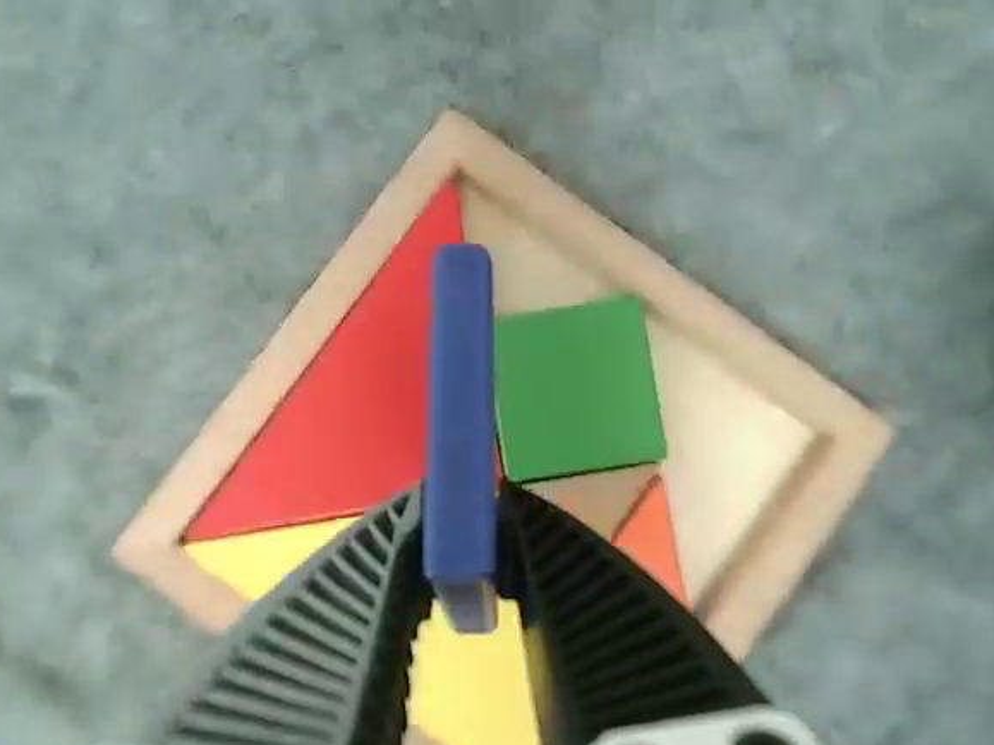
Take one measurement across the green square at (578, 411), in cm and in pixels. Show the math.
Actual span ≈ 3.7 cm
Endpoints: (563, 307), (588, 473)
Span in the image = √((588 - 563)² + (473 - 307)²) = 168 px
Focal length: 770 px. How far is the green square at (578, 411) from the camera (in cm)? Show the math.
Distance from the camera = focal length · actual span / span in the image = 770 · 3.7 / 168 = 17.0 cm
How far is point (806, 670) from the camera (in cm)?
17.3
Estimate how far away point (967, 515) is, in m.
0.176
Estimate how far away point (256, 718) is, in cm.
8.0
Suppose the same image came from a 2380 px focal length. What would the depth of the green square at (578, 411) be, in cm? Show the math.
Distance from the camera = focal length · actual span / span in the image = 2380 · 3.7 / 168 = 52.4 cm
